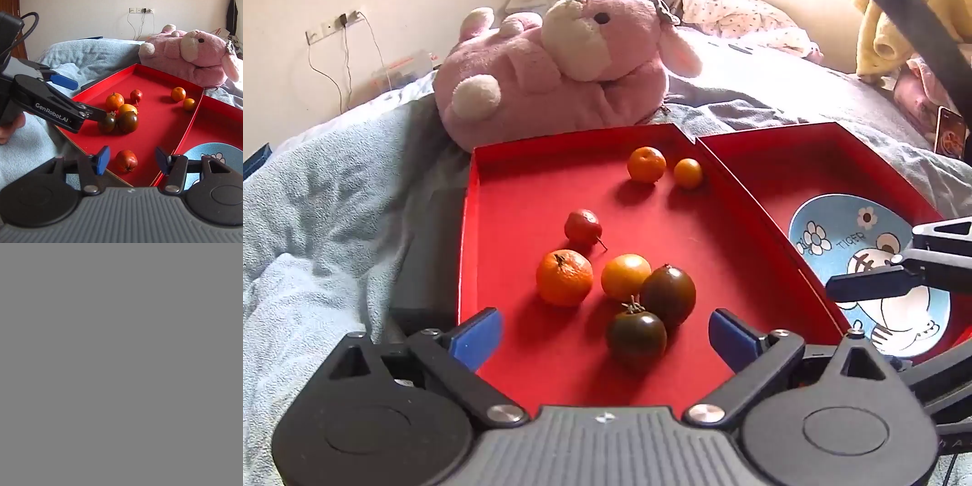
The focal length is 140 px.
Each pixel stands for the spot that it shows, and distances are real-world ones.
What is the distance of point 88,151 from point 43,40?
2.468 meters

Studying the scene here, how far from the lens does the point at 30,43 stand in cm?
179.7

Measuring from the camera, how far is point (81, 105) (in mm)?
154

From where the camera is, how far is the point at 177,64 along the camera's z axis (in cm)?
42.7

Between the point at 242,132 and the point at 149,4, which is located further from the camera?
the point at 149,4

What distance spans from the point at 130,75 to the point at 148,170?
0.323 m

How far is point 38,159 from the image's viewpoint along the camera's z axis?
17.4 cm

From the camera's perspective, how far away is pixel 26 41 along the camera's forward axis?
1762 millimetres

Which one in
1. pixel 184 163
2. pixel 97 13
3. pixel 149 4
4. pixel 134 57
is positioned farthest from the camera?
pixel 97 13

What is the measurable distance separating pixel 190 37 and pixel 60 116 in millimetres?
470

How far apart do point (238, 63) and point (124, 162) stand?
53.6 centimetres

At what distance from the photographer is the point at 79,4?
1432 millimetres

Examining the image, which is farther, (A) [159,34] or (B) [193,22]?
(B) [193,22]

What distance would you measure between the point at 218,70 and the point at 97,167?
1.658 feet

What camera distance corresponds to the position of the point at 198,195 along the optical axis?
48mm

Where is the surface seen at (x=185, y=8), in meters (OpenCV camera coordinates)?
(0.899, -1.646, 1.359)

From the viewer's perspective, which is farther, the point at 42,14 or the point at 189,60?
the point at 42,14

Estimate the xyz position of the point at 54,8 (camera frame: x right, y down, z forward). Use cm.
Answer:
(-110.8, -172.4, 143.1)

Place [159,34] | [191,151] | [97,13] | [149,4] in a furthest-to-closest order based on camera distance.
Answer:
[97,13] → [149,4] → [159,34] → [191,151]

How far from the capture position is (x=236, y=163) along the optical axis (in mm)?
198

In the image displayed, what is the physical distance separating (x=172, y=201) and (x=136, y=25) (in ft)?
7.007

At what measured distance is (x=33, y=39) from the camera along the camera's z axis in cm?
176.2

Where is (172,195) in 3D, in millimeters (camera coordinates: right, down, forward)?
(23, 34, 54)
